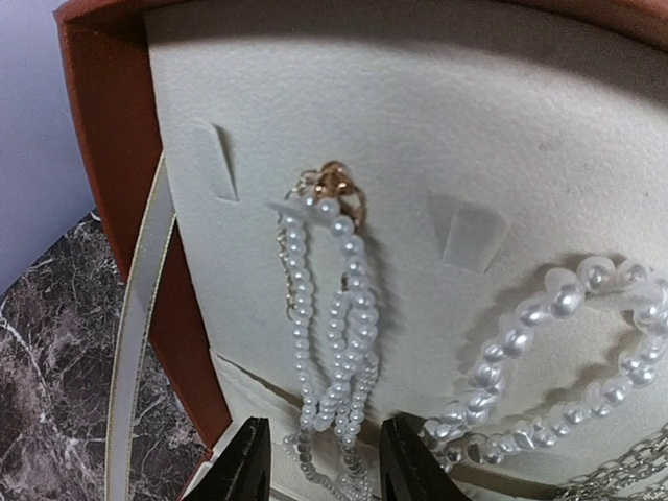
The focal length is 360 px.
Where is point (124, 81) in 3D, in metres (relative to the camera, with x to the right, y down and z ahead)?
(-0.042, -0.035, 0.061)

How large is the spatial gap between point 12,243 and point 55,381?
0.220 m

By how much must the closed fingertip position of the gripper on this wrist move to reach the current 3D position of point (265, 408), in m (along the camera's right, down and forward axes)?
(-0.021, 0.004, 0.023)

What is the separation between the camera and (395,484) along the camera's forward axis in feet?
0.246

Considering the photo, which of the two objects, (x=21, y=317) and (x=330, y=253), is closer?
(x=330, y=253)

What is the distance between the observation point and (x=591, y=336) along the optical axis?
51 mm

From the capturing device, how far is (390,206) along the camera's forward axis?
0.056 meters

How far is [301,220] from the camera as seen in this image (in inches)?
2.60

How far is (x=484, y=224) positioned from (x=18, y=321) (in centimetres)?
40.6

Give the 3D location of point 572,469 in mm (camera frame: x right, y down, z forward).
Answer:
(70, 61, 71)

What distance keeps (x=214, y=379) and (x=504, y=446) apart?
10.2 centimetres

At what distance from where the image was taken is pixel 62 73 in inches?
11.76

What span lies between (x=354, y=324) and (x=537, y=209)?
0.042m

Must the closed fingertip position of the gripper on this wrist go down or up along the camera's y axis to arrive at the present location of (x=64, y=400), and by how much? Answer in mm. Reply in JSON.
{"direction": "down", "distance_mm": 66}

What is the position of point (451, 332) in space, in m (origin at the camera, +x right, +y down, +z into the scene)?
(0.024, 0.015, 0.064)

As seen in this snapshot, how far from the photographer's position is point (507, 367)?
0.202 feet

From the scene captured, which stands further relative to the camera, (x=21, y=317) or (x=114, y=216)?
(x=21, y=317)

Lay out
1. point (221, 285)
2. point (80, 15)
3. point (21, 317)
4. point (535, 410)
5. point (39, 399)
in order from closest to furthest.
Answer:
point (80, 15) < point (535, 410) < point (221, 285) < point (39, 399) < point (21, 317)

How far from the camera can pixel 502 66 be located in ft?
0.119

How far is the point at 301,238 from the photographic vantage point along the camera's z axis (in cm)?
6.8

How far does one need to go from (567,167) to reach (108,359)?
0.984 feet

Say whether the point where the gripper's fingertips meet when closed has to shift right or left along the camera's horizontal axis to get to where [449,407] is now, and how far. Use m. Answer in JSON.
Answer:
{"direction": "right", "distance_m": 0.029}

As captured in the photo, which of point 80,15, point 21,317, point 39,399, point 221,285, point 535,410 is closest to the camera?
point 80,15

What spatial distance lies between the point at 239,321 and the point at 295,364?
0.020 metres

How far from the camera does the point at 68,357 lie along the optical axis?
0.240 m

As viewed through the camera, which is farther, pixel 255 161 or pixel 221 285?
pixel 221 285

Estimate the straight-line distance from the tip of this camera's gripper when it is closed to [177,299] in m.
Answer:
0.058
